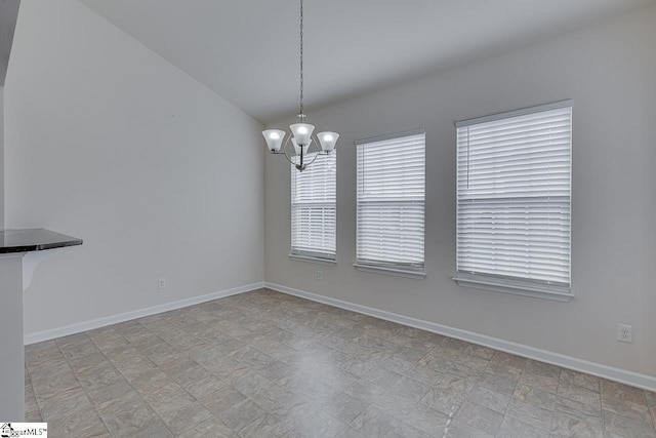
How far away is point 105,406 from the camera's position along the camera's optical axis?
2.20 metres

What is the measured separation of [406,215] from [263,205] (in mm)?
2665

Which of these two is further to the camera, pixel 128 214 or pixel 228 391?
pixel 128 214

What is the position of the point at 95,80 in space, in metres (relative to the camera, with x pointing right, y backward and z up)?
(-2.65, -3.65, 1.58)

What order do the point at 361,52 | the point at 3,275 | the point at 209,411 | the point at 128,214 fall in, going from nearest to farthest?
the point at 3,275, the point at 209,411, the point at 361,52, the point at 128,214

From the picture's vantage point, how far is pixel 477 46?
2.97 metres

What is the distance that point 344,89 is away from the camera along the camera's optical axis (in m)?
4.04

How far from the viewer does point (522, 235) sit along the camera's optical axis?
2924mm

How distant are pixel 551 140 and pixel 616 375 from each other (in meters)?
1.97

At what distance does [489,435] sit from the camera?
6.31 ft

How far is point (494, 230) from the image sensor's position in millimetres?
3096

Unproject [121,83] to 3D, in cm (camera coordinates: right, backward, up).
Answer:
(-248, -384, 163)

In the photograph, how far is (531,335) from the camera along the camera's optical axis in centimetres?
291

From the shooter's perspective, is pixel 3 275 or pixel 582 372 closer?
pixel 3 275

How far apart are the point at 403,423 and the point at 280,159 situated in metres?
4.05

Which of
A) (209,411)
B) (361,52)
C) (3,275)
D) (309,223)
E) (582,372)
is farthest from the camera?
(309,223)

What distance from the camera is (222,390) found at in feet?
7.93

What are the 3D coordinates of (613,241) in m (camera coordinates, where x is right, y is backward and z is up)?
(2.26, -2.53, -0.18)

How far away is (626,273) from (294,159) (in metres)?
4.02

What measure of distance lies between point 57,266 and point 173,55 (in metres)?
2.83

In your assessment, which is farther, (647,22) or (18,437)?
(647,22)

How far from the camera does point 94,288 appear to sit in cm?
369

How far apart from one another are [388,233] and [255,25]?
106 inches
